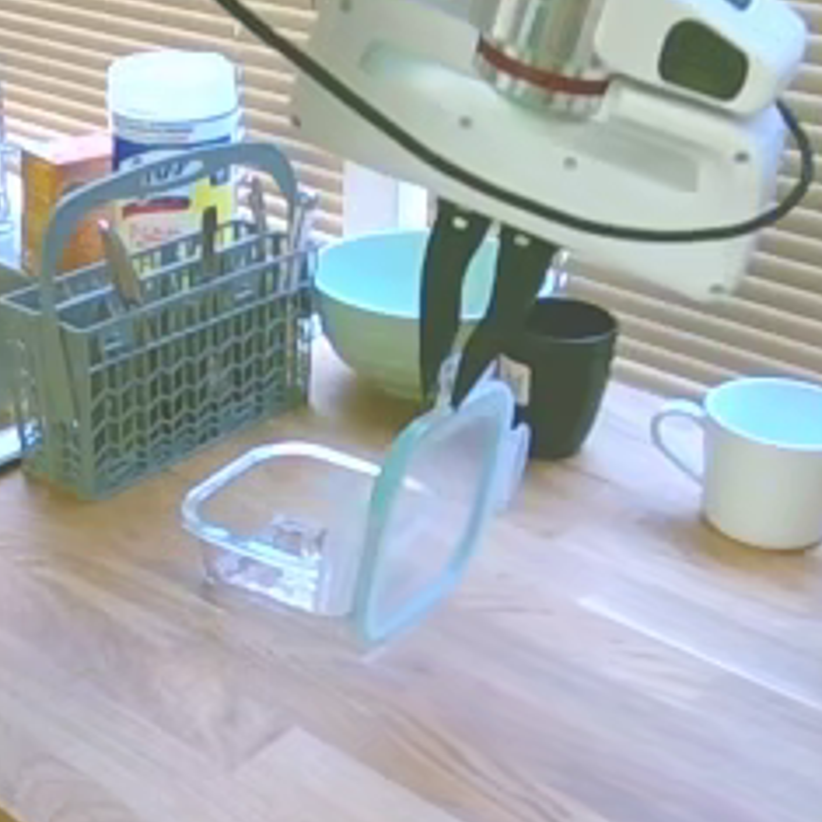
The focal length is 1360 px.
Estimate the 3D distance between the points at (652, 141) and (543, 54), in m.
0.053
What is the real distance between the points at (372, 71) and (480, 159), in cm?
5.6
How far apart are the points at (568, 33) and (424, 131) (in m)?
0.083
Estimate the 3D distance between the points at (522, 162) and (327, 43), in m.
0.093
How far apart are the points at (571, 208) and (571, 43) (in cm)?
7.3
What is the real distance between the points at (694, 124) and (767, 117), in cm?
2.5
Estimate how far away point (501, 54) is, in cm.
50.5
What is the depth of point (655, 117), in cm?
49.8
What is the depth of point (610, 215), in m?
0.527
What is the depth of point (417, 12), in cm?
52.2
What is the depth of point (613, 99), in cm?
50.3
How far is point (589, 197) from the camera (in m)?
0.528
